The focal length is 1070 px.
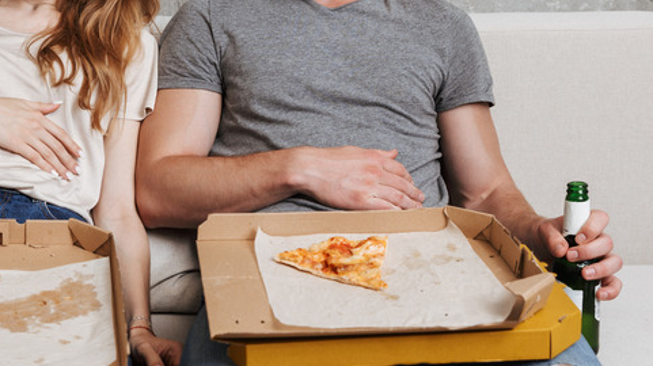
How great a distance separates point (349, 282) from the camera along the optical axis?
1406 mm

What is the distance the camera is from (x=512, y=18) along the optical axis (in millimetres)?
2110

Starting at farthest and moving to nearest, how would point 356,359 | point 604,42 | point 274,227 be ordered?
point 604,42 > point 274,227 > point 356,359

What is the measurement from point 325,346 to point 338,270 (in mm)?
181

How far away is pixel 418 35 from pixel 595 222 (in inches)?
20.0

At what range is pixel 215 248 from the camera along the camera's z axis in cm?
151

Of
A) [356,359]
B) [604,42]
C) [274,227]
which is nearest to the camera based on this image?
[356,359]

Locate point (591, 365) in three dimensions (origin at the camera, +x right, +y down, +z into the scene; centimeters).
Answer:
(34, 23, 144)

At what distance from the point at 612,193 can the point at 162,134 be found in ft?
2.80

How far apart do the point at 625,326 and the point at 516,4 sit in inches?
47.1

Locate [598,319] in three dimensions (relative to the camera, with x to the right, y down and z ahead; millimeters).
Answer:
(425, 214, 1755)

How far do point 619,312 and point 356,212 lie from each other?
19.9 inches

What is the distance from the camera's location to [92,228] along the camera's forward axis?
147 centimetres

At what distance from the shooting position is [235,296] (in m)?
1.36

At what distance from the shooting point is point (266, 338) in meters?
1.27

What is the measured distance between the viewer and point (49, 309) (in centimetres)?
132

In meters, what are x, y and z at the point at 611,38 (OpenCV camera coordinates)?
(0.52, -0.27, 2.01)

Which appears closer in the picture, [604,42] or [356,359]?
[356,359]

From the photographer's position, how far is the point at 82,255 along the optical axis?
1.49 m

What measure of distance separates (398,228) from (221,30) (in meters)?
0.50

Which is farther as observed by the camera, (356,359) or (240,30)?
(240,30)

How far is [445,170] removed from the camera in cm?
192

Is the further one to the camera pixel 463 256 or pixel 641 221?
pixel 641 221
